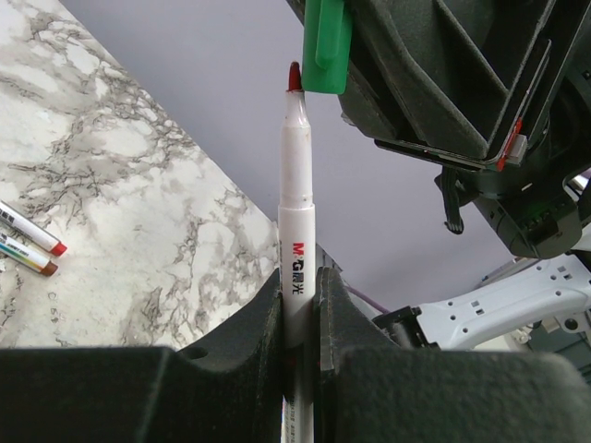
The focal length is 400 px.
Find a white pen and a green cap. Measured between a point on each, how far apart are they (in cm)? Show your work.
White pen: at (296, 211), depth ≈ 10.1 cm
Green cap: at (326, 41), depth ≈ 8.8 cm
Difference in the image plane ≈ 3.8 cm
Depth difference = 10.1 − 8.8 = 1.3 cm
Total distance = √(difference in the image plane² + depth difference²) = √(3.8² + 1.3²) = 4.0 cm
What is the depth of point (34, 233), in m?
0.289
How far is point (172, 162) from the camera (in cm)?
51.9
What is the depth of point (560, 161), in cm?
24.8
